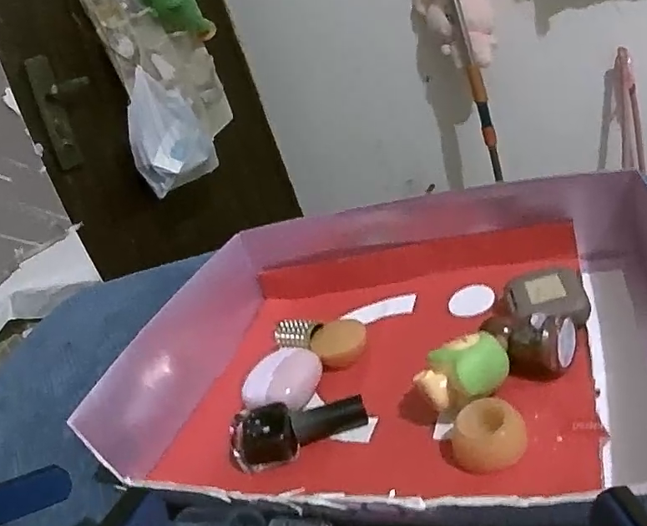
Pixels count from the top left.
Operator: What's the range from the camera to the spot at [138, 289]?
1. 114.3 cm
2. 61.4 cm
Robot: 2
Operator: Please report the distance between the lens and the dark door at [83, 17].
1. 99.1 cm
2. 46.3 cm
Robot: 1
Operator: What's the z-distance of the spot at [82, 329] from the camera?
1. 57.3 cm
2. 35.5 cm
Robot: 1
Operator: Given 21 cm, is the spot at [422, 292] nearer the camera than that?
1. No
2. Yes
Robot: 1
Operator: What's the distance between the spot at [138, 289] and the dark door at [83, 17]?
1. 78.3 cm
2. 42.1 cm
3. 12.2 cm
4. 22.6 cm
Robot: 1
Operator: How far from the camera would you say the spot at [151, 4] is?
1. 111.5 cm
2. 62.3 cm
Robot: 1
